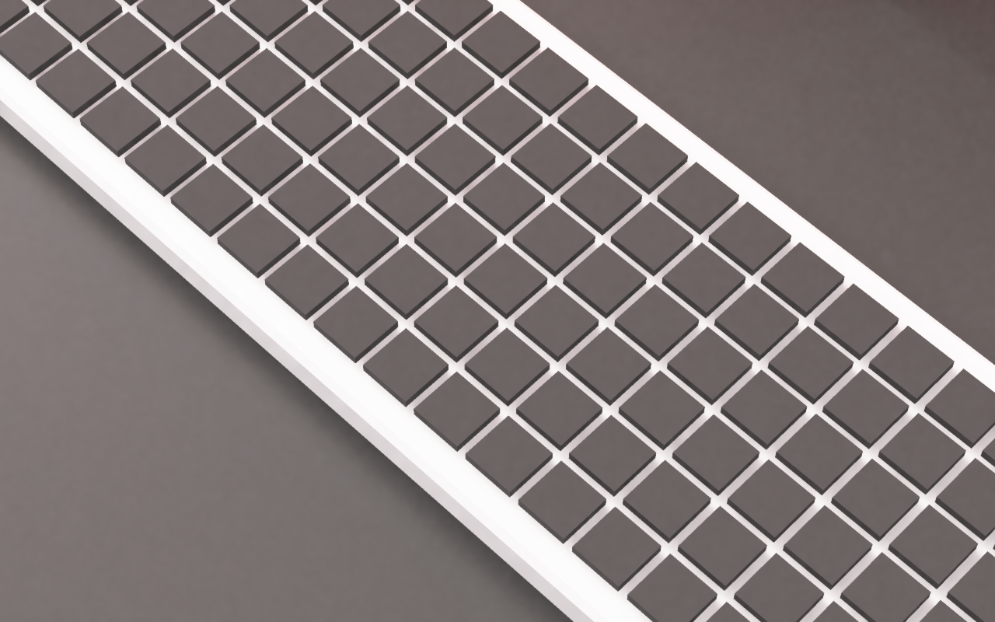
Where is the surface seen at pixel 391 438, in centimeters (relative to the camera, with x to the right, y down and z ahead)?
(-2.8, 3.3, 65.0)

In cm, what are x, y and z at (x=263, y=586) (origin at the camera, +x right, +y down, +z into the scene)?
(-6.0, 7.1, 64.1)

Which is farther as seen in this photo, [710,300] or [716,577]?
[710,300]

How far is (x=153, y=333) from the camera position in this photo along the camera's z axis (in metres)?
0.681

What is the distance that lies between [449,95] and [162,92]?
81 millimetres

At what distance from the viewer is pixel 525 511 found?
63.8cm

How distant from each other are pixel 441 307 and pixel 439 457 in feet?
0.145

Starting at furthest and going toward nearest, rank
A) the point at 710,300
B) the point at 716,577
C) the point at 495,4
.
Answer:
the point at 495,4 > the point at 710,300 > the point at 716,577

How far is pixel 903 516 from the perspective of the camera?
25.14 inches

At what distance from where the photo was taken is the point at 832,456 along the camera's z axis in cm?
64.4

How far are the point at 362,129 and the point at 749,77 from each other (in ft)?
0.387

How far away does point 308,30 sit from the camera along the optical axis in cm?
71.5

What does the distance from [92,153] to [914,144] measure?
235 mm

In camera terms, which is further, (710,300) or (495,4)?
(495,4)

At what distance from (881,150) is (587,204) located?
9.3cm

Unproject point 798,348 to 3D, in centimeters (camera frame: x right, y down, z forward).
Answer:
(8.0, 1.0, 66.1)

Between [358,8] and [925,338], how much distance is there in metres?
0.189

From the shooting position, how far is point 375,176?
689mm

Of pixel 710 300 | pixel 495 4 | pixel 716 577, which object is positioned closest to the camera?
pixel 716 577

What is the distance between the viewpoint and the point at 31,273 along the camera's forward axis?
69.1 centimetres

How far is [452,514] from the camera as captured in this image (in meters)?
0.651

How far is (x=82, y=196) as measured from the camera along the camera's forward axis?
704 mm
